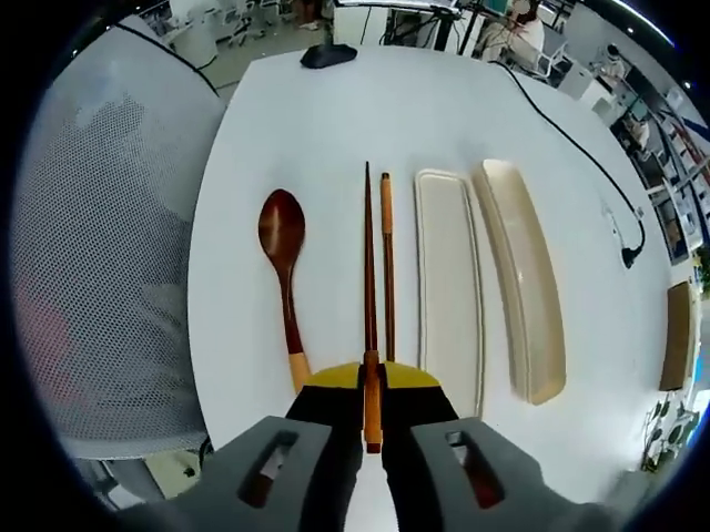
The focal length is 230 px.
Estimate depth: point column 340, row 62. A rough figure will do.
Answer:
Approx. 12 inches
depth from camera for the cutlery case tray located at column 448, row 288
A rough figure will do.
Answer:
Approx. 7 inches
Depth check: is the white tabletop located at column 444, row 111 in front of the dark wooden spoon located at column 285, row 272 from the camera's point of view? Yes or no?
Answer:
No
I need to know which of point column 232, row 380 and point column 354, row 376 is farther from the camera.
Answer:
Point column 232, row 380
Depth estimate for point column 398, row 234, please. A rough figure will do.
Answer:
Approx. 8 inches
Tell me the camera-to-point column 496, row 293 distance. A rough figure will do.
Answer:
Approx. 7 inches
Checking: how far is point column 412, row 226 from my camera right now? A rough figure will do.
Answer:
Approx. 8 inches
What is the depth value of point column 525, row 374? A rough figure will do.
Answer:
Approx. 6 inches
